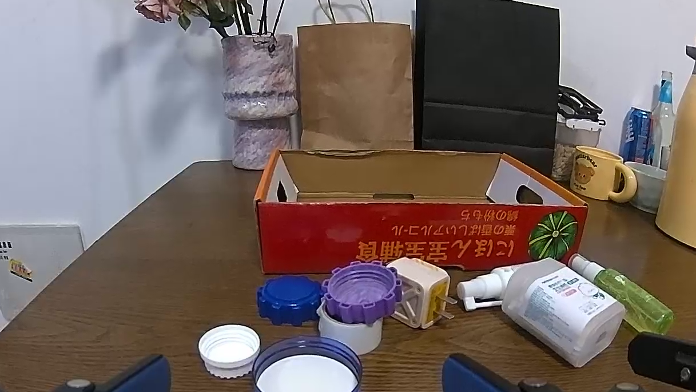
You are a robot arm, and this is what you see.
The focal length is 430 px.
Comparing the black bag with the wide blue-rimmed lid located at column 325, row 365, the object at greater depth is the black bag.
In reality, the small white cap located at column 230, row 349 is 4 centimetres wide.
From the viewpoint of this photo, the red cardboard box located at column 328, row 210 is 37 centimetres away.
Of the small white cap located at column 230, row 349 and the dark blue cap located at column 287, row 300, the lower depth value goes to the small white cap.
